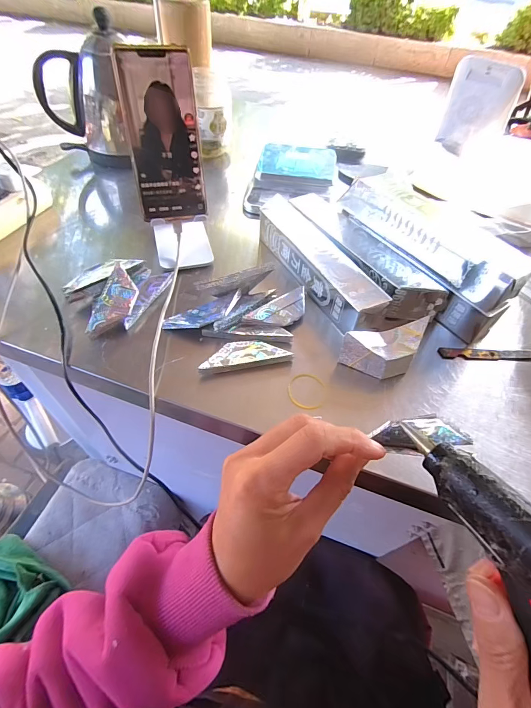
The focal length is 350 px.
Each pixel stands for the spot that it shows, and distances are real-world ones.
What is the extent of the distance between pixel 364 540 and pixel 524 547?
0.51 m

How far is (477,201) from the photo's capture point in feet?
1.72

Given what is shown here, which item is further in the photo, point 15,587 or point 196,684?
point 15,587

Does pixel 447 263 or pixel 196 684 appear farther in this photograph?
pixel 447 263

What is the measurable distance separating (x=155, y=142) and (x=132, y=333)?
0.20 m

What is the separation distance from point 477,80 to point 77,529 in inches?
39.49

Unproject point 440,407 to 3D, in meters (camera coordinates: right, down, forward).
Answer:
(0.162, 0.050, 0.320)

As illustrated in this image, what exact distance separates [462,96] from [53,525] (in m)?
1.01

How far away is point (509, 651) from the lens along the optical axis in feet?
0.52

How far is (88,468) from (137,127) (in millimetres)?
575

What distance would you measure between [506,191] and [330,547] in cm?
62.0

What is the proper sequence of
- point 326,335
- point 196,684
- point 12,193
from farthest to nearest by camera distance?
1. point 12,193
2. point 326,335
3. point 196,684

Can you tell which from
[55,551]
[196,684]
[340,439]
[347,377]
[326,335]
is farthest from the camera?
[55,551]

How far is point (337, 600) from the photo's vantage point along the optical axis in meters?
0.52

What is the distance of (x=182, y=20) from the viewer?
53.2 centimetres

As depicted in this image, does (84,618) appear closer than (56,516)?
Yes

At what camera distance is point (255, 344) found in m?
0.34

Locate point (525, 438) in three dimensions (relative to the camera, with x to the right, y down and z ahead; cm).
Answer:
(22.7, 7.4, 30.1)

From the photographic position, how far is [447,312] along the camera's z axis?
0.37 m

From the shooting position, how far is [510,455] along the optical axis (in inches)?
11.43

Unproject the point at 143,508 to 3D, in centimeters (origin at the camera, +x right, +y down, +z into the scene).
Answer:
(-21.8, 27.6, 61.9)

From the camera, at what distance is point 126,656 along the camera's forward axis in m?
0.20

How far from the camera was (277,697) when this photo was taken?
381 millimetres
